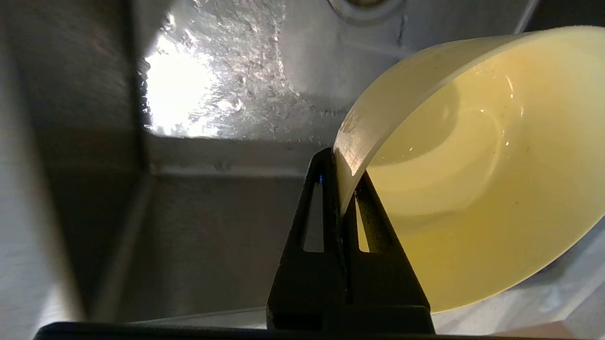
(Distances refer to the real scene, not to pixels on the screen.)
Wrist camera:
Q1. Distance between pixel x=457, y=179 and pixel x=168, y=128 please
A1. 325 mm

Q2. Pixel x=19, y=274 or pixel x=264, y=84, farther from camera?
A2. pixel x=264, y=84

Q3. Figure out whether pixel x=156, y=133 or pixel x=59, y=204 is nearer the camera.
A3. pixel x=59, y=204

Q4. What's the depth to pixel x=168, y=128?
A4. 370 mm

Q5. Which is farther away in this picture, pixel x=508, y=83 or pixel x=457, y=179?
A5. pixel x=457, y=179

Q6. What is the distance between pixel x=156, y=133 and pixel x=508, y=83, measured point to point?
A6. 355 mm

